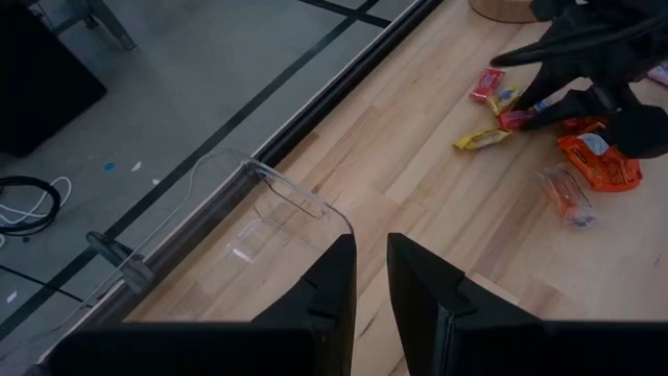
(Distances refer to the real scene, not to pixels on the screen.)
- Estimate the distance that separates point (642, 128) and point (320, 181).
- About 29.8 cm apart.
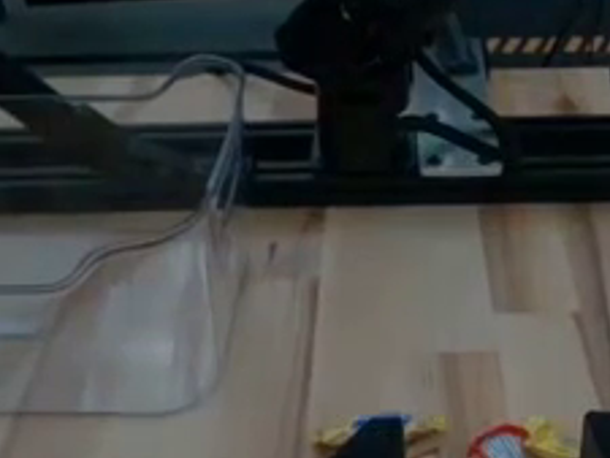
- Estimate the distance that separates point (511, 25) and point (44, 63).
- About 39.0 cm apart.
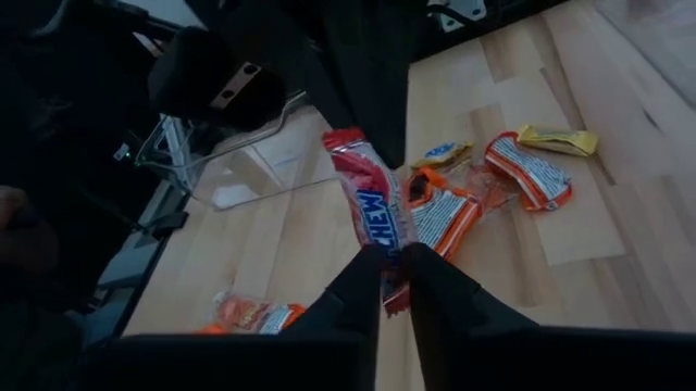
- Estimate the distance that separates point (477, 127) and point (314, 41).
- About 23.8 cm apart.
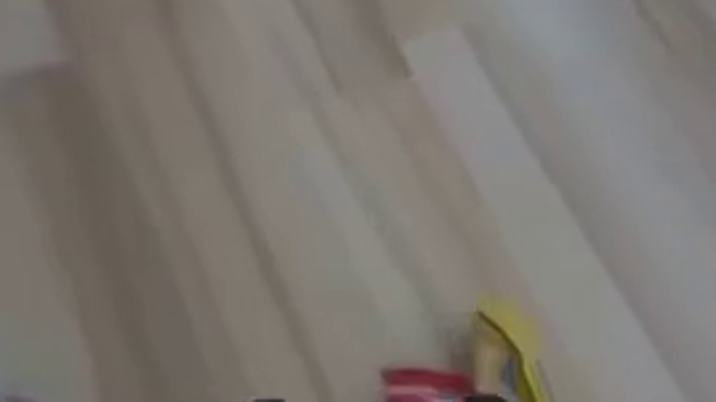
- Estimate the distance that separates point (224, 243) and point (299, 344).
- About 3.3 cm apart.
